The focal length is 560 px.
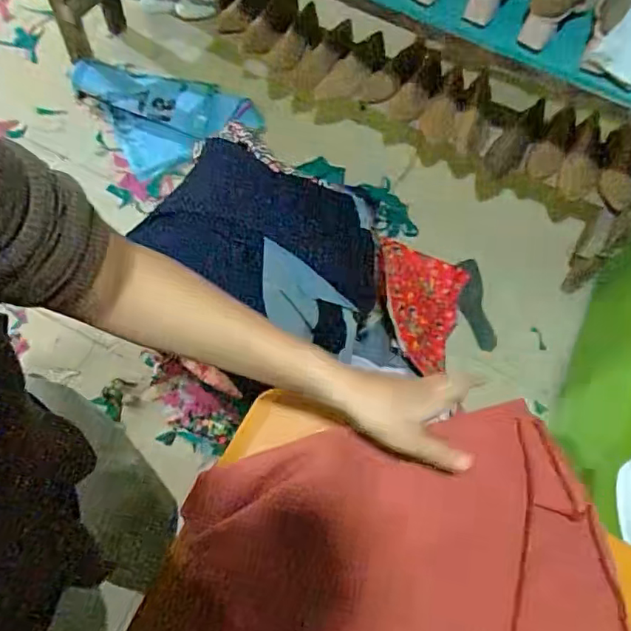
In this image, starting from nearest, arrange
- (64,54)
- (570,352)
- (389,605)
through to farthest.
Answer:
1. (389,605)
2. (570,352)
3. (64,54)

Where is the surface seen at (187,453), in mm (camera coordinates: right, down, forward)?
(-285, 307, 1252)

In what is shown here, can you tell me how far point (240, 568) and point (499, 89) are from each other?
153.1 centimetres

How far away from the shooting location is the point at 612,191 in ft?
4.082

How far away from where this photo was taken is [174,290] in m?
0.415

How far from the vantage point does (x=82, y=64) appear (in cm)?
161.5

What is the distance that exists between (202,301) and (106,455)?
0.783 ft

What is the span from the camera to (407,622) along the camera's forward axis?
0.474m

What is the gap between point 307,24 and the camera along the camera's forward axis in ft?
4.623

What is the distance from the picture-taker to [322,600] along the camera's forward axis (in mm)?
485

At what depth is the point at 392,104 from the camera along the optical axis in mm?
1417

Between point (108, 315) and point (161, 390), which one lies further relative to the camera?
point (161, 390)

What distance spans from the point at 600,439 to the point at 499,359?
0.281 meters

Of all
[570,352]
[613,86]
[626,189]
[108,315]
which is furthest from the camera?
[570,352]

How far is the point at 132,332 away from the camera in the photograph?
1.361 ft

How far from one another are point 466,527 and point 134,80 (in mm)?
1509

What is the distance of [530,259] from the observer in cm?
155.3

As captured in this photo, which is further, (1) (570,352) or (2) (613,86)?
(1) (570,352)

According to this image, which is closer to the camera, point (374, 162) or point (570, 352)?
point (570, 352)

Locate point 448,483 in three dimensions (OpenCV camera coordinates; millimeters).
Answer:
(120, 152, 508)

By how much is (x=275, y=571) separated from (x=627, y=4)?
0.957 meters

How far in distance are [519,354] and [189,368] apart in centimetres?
79.6

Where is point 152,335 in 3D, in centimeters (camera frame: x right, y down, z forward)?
(-12.1, 1.5, 41.8)
